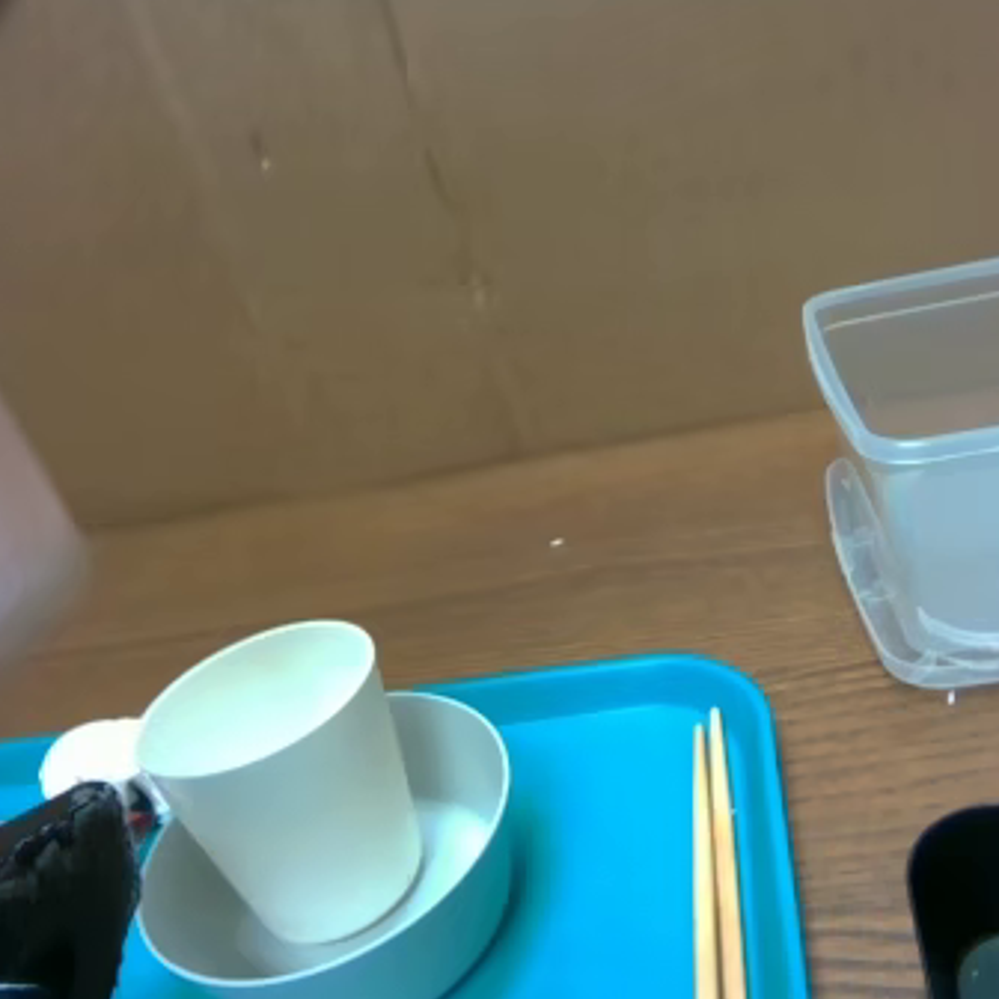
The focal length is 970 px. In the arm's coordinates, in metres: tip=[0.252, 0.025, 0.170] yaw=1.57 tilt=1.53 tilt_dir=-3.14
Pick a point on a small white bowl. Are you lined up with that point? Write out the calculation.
Small white bowl: at (364, 979)
Where the gripper would land if it went straight down: below the image
Offset right in the image: about -0.099 m
Offset up in the image: about 0.108 m
Image right, in the arm's axes = (cos(yaw), sin(yaw)) = (cos(1.57), sin(1.57)) = (0.001, 1.000)
Image up, in the arm's axes = (-sin(yaw), cos(yaw)) = (-1.000, 0.001)
Move = offset right * image right + offset up * image up = -0.099 * (0.001, 1.000) + 0.108 * (-1.000, 0.001) = (-0.108, -0.099) m
Goal = tip + move = (0.252, 0.025) + (-0.108, -0.099) = (0.144, -0.074) m
Length of the move = sqrt((-0.108)^2 + (-0.099)^2) = 0.147 m
Lined up (within 0.02 m)? 0.147 >= 0.02, so no
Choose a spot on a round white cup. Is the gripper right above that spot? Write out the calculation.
Round white cup: at (272, 759)
Where the gripper would land if it went straight down: below the image
Offset right in the image: about -0.114 m
Offset up in the image: about 0.139 m
Image right, in the arm's axes = (cos(yaw), sin(yaw)) = (cos(1.57), sin(1.57)) = (0.001, 1.000)
Image up, in the arm's axes = (-sin(yaw), cos(yaw)) = (-1.000, 0.001)
Move = offset right * image right + offset up * image up = -0.114 * (0.001, 1.000) + 0.139 * (-1.000, 0.001) = (-0.139, -0.114) m
Goal = tip + move = (0.252, 0.025) + (-0.139, -0.114) = (0.113, -0.089) m
Length of the move = sqrt((-0.139)^2 + (-0.114)^2) = 0.180 m
Lined up (within 0.02 m)? 0.180 >= 0.02, so no
